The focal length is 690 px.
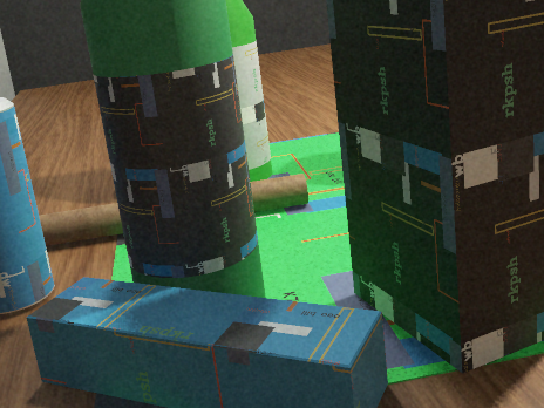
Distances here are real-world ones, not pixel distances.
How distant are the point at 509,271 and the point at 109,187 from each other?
45.1cm

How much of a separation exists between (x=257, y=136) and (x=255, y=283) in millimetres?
251

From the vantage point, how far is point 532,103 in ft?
1.009

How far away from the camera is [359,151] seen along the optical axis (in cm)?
36.9

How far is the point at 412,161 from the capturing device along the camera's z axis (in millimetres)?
325

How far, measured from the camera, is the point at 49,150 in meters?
0.861

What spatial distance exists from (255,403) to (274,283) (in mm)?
138

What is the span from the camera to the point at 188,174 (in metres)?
0.356

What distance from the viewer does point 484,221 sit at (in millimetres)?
314

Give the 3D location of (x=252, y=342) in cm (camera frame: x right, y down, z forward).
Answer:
(-0.9, 6.0, 30.8)

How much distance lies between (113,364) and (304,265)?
16.1cm

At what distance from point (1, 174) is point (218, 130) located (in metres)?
0.150

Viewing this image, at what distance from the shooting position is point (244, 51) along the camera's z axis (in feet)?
1.964

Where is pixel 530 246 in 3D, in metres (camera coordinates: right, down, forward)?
(0.121, 0.020, 0.330)

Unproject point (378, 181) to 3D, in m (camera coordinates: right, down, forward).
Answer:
(0.055, -0.012, 0.359)

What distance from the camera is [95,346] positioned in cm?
34.3

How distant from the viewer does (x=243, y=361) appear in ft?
1.004
